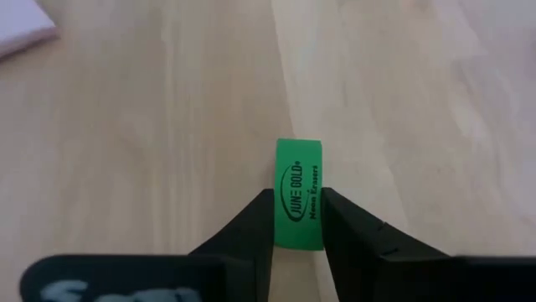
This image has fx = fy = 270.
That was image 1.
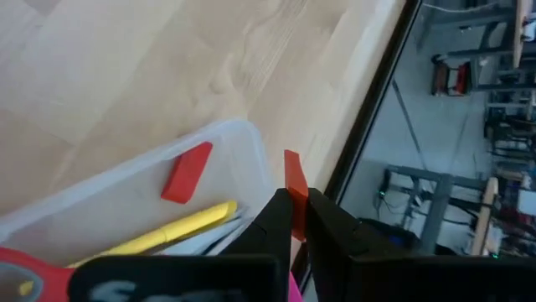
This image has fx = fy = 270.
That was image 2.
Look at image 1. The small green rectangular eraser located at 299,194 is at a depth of 10.6 centimetres.
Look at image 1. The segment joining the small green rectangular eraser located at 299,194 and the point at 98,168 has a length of 9.9 centimetres.
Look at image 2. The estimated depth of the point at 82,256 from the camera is 16.3 centimetres.
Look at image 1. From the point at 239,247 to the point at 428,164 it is 12.0 centimetres.
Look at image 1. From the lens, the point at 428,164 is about 14.0 centimetres away.
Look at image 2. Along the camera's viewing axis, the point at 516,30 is 216.3 centimetres out.
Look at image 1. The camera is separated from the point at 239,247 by 6.0 centimetres.
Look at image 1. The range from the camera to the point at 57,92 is 15.1 centimetres.
